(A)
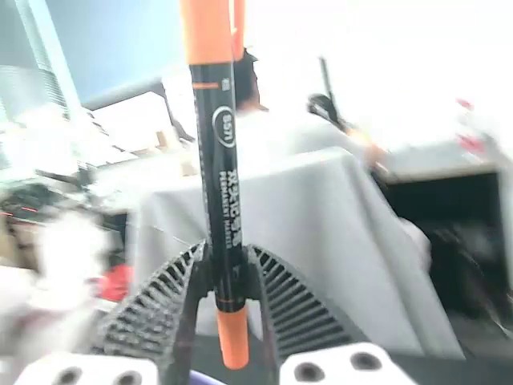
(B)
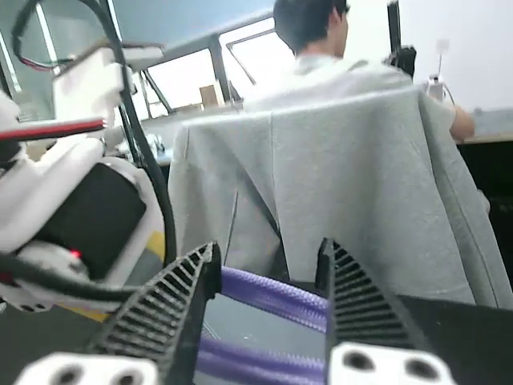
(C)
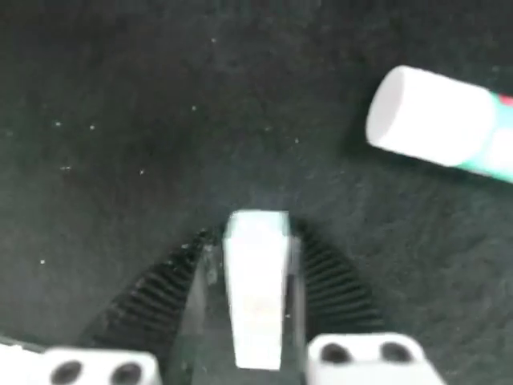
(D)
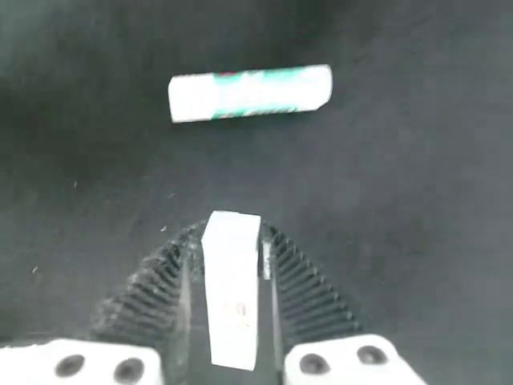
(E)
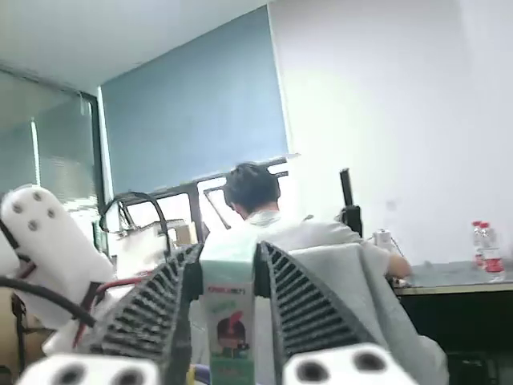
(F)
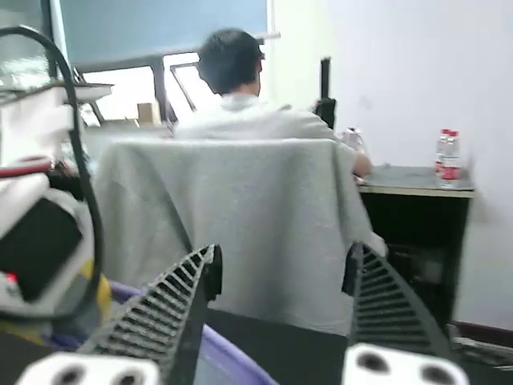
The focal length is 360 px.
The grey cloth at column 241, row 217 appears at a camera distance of 0.59m.
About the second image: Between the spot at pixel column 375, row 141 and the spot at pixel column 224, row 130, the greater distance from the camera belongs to the spot at pixel column 224, row 130.
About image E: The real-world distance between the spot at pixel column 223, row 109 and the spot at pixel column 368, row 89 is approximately 0.91m.
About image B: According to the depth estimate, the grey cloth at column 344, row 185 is 0.56m from the camera.
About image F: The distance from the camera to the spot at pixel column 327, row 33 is 1.71m.
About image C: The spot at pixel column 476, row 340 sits 0.15m from the camera.
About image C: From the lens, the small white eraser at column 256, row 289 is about 0.12m away.
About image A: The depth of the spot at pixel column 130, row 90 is 2.37m.
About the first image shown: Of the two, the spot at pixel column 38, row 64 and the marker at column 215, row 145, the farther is the spot at pixel column 38, row 64.
